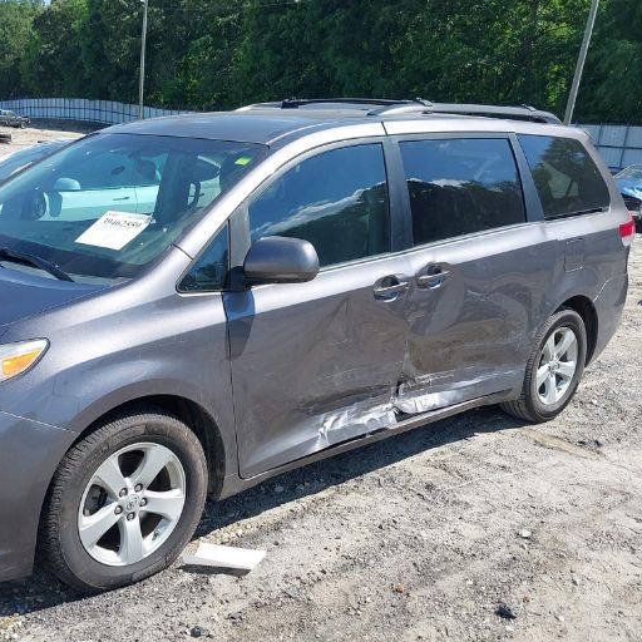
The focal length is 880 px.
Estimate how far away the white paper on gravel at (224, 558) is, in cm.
389.5
